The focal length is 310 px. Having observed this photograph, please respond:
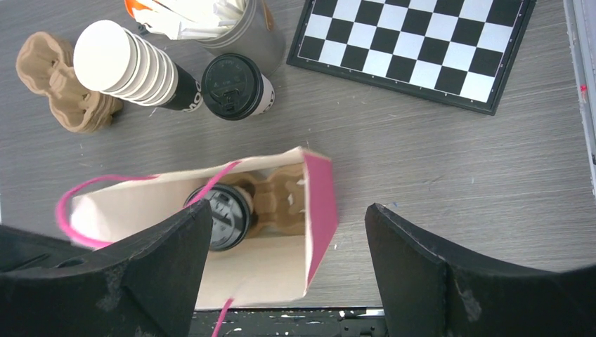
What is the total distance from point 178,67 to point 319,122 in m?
0.239

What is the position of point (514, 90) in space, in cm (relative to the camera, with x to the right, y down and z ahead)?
(31.3, -11.6, 42.8)

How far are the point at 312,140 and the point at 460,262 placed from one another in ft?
1.420

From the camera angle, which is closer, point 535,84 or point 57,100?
point 535,84

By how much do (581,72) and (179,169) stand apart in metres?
0.637

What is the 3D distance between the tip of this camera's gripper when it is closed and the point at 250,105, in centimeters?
28.7

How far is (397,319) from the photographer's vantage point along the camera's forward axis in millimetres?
106

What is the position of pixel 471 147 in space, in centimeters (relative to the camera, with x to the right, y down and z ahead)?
(25.9, -3.7, 44.1)

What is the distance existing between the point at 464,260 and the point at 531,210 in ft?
1.469

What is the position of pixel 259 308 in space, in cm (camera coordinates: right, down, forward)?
(-6.0, 23.4, 52.1)

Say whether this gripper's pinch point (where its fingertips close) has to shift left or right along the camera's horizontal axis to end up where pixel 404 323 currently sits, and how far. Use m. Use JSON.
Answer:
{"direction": "right", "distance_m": 0.039}

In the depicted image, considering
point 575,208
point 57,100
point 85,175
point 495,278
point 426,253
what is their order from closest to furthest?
point 495,278 < point 426,253 < point 575,208 < point 57,100 < point 85,175

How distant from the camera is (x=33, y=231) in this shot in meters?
0.656

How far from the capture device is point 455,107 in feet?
1.468

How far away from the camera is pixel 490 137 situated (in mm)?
435

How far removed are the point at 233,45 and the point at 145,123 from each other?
28.8cm

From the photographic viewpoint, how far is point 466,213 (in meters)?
0.441

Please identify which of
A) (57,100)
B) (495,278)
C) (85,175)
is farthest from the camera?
(85,175)

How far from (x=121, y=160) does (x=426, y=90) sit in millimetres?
565

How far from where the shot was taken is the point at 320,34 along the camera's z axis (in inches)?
18.93

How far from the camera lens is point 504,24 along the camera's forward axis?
415 mm

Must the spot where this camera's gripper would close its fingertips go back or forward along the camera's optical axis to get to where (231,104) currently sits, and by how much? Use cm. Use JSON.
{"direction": "forward", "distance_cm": 25.9}

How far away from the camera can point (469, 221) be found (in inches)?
17.34

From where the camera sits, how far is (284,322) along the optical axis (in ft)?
1.663

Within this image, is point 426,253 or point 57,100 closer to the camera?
point 426,253

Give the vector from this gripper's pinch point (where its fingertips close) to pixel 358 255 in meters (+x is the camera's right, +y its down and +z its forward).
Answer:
(0.105, 0.113, 0.330)

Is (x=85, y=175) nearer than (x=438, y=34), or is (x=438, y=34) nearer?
(x=438, y=34)
